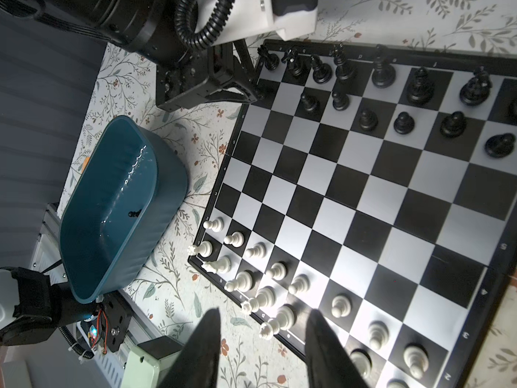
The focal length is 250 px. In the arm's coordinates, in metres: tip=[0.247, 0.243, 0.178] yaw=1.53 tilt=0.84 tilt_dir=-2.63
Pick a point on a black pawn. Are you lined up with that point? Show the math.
Black pawn: at (499, 146)
Spot straight below the gripper: (347, 274)
Gap right in the image ~ 0.114 m
Gap up in the image ~ 0.087 m
Image right, in the arm's axes = (cos(yaw), sin(yaw)) = (cos(1.53), sin(1.53)) = (0.041, 0.999)
Image up, in the arm's axes = (-sin(yaw), cos(yaw)) = (-0.999, 0.041)
Move = gap right * image right + gap up * image up = 0.114 * (0.041, 0.999) + 0.087 * (-0.999, 0.041) = (-0.082, 0.117) m
Goal = tip + move = (0.247, 0.243) + (-0.082, 0.117) = (0.165, 0.360) m
Distance to move = sqrt((-0.082)**2 + 0.117**2) = 0.143 m
Lined up (within 0.02 m)? 0.143 >= 0.02, so no
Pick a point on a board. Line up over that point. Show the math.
Board: at (401, 219)
Spot straight below the gripper: (347, 274)
Gap right in the image ~ 0.048 m
Gap up in the image ~ 0.043 m
Image right, in the arm's axes = (cos(yaw), sin(yaw)) = (cos(1.53), sin(1.53)) = (0.041, 0.999)
Image up, in the arm's axes = (-sin(yaw), cos(yaw)) = (-0.999, 0.041)
Move = gap right * image right + gap up * image up = 0.048 * (0.041, 0.999) + 0.043 * (-0.999, 0.041) = (-0.041, 0.050) m
Goal = tip + move = (0.247, 0.243) + (-0.041, 0.050) = (0.206, 0.293) m
Distance to move = sqrt((-0.041)**2 + 0.050**2) = 0.065 m
Lined up before the move (within 0.02 m)? 0.065 >= 0.02, so no
